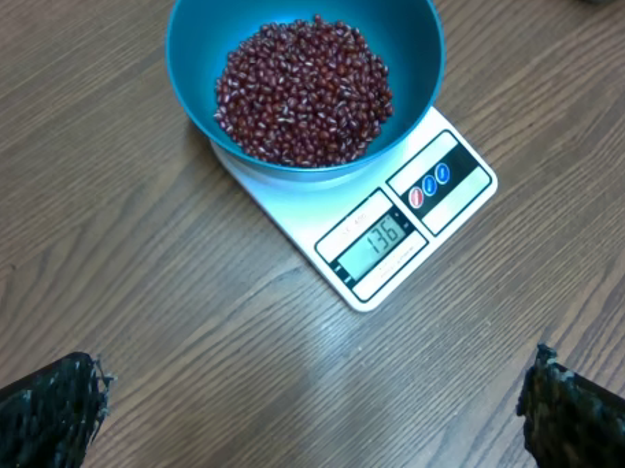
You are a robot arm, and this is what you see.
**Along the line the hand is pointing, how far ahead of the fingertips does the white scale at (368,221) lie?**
9 inches

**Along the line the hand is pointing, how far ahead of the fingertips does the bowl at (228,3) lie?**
11 inches

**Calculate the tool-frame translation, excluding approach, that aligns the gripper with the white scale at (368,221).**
1 inch right and 3 inches down

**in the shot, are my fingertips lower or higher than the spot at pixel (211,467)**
higher

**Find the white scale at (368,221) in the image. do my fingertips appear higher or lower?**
lower

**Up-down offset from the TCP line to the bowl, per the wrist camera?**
3 inches up

